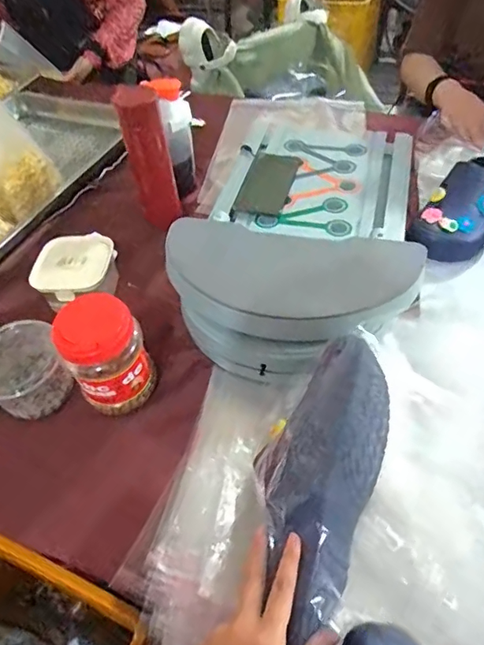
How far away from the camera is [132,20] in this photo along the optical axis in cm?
127.5

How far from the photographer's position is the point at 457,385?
588mm

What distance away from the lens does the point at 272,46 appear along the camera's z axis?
1.341 metres

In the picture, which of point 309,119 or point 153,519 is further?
point 309,119

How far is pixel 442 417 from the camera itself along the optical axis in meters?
0.563

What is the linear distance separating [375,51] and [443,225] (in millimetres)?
1879

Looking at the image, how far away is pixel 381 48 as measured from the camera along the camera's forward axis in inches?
86.51

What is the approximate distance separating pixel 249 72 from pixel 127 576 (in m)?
1.338

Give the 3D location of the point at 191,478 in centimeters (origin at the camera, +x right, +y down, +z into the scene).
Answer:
(-5.5, 17.1, 52.2)

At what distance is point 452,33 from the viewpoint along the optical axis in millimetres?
1017

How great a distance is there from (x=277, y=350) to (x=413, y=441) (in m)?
0.186

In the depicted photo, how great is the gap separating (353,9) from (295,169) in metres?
1.695

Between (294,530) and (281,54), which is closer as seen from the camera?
(294,530)

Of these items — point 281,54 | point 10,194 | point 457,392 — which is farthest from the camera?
point 281,54

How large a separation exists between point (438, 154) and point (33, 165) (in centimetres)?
71.9

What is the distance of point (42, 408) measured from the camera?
1.945ft

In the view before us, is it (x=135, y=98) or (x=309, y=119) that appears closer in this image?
(x=135, y=98)

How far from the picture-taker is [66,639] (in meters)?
0.830

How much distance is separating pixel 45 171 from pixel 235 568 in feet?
2.294

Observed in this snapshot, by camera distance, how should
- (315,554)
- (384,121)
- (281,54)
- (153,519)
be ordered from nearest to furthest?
(315,554) → (153,519) → (384,121) → (281,54)

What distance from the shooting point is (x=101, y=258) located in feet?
2.258

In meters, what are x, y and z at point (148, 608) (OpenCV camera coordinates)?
(-0.088, 0.270, 0.450)

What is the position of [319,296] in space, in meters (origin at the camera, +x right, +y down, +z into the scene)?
(0.095, -0.031, 0.584)
